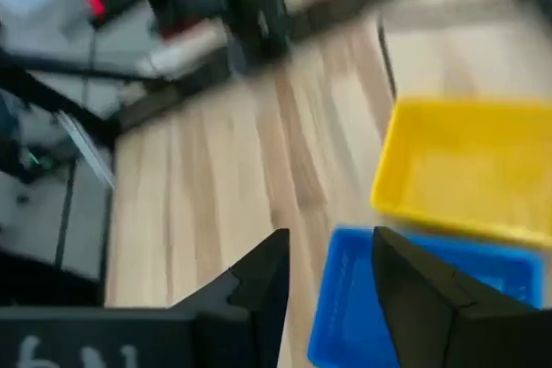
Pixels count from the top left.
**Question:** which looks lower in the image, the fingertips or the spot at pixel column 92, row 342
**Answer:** the spot at pixel column 92, row 342

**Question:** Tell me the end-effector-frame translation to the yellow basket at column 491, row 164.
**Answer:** 16.3 centimetres to the right / 3.0 centimetres down / 19.1 centimetres forward

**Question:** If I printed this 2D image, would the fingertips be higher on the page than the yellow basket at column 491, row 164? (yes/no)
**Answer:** no

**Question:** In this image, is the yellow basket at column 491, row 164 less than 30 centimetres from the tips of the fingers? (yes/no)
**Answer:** yes

